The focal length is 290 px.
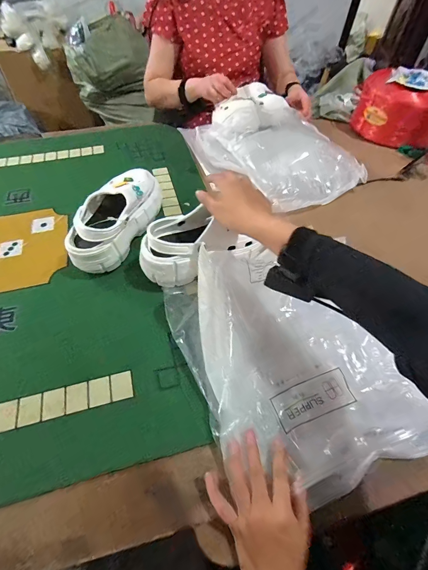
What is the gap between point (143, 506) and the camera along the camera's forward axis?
1.163 feet

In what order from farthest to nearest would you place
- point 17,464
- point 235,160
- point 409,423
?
point 235,160, point 409,423, point 17,464

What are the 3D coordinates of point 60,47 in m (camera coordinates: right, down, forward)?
(-0.807, -1.251, 1.545)

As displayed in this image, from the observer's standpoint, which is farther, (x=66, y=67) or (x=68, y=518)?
(x=66, y=67)

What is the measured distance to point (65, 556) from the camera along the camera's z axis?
319 mm

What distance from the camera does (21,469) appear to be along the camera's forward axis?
1.183 ft

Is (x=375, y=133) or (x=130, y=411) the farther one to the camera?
(x=375, y=133)

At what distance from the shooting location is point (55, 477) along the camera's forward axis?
36.4 centimetres

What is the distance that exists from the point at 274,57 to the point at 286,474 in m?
1.135

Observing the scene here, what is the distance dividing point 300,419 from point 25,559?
1.137 ft

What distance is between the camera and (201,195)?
455 mm

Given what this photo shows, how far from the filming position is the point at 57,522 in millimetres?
337

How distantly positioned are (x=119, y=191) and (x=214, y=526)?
51.3 cm

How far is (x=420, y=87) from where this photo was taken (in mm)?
781

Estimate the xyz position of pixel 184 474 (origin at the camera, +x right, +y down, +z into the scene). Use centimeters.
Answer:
(-3.7, 23.9, 37.2)

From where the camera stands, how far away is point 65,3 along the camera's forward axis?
1620mm

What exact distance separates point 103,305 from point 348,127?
88.7 centimetres

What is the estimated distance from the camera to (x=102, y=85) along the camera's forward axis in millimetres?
1432

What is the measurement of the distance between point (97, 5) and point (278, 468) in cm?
235.7

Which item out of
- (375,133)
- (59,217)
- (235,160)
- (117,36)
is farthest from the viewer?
(117,36)

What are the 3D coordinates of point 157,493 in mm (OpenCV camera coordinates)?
(-69, 258, 363)

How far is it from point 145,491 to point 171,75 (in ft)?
3.553

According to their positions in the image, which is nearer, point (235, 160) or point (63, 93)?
point (235, 160)
